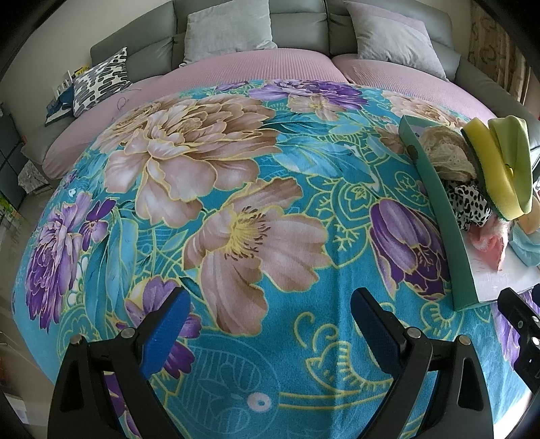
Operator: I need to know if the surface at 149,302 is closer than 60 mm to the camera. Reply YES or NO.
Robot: NO
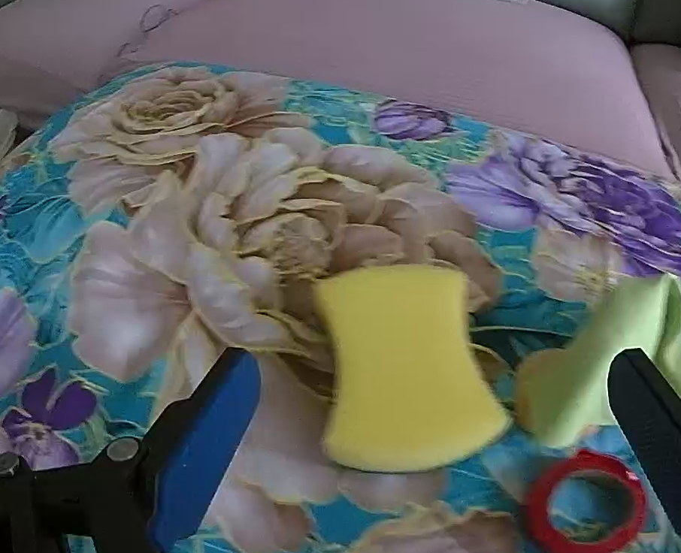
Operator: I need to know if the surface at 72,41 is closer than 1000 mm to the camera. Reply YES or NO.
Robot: YES
